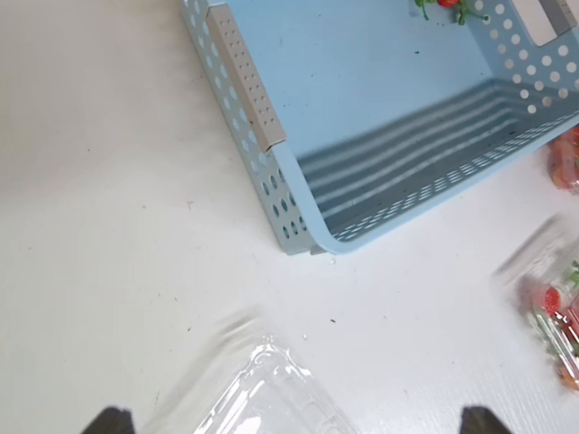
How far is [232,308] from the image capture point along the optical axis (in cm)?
30.3

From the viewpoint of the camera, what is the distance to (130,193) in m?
0.29

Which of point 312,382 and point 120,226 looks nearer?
point 120,226

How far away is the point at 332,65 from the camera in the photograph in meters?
0.37

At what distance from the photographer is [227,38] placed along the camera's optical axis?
0.25 metres

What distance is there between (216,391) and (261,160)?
0.13 metres

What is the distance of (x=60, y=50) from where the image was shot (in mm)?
294

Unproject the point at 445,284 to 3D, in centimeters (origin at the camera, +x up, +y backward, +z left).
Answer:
(-4.7, -36.6, -12.1)

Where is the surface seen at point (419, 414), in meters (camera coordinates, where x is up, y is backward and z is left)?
(-0.126, -0.336, -0.090)

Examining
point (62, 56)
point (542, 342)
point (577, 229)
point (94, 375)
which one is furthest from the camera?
point (577, 229)

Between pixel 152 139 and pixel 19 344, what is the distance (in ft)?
0.43

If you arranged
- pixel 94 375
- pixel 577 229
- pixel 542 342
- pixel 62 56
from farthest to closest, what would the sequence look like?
pixel 577 229
pixel 542 342
pixel 62 56
pixel 94 375

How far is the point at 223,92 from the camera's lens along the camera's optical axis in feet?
1.01

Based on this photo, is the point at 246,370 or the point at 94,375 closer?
the point at 94,375

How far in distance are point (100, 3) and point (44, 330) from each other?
0.20 m

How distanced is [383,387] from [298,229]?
130mm

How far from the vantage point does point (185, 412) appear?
0.927ft

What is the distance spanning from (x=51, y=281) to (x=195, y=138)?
118 millimetres

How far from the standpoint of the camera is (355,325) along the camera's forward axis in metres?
0.33

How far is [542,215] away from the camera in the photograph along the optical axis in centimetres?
41.8

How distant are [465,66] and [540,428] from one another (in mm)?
287

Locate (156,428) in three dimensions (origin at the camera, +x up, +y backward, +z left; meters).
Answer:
(-0.109, -0.276, 0.074)

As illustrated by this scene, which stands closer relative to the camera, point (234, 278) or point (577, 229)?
point (234, 278)
